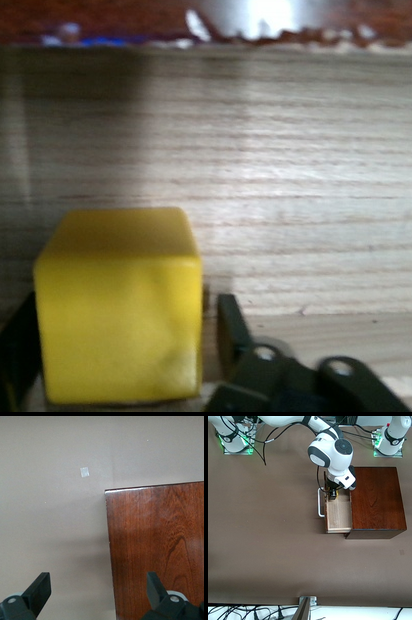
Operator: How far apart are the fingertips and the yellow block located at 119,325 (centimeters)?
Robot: 4.7 cm.
